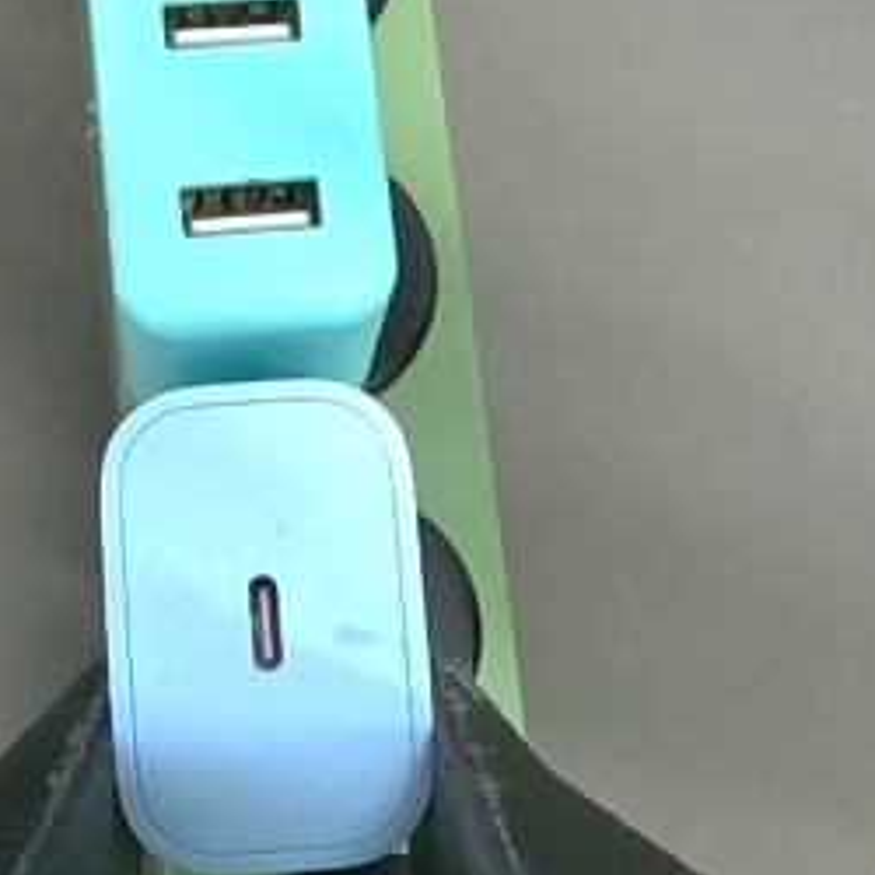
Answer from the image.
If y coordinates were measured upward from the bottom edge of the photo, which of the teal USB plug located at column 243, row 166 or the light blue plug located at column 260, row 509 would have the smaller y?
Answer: the light blue plug
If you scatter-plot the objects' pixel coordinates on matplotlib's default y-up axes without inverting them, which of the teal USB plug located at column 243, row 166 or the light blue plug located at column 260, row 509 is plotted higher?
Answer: the light blue plug
